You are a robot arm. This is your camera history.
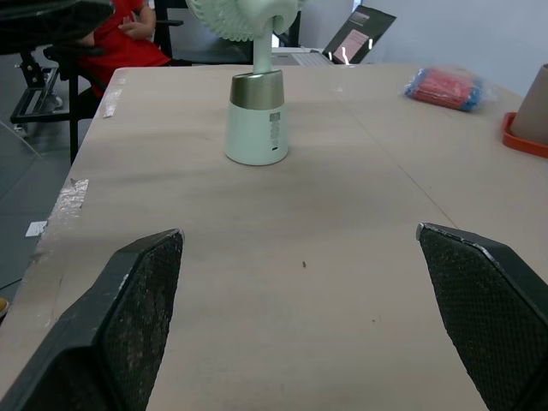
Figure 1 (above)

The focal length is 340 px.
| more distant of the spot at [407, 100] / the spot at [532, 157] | the spot at [407, 100] |
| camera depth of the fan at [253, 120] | 370 mm |
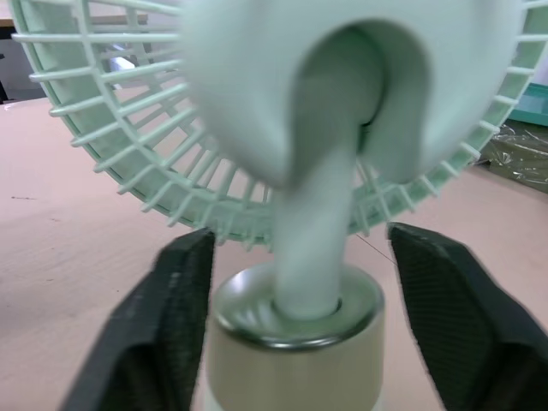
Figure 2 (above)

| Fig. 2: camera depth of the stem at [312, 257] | 86 mm |
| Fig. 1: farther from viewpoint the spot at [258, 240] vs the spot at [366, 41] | the spot at [366, 41] |
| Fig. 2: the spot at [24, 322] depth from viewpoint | 206 mm |
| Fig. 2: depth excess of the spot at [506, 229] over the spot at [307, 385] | 206 mm |
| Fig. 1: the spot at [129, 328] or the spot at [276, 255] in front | the spot at [129, 328] |
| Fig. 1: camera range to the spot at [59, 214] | 315 mm |
